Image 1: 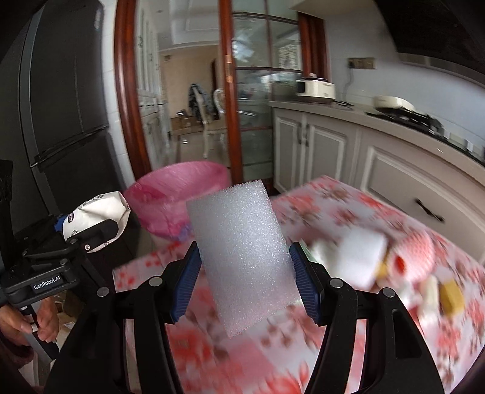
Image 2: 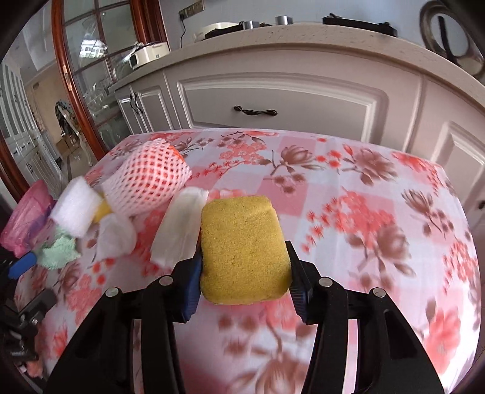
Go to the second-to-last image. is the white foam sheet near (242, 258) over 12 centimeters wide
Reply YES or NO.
NO

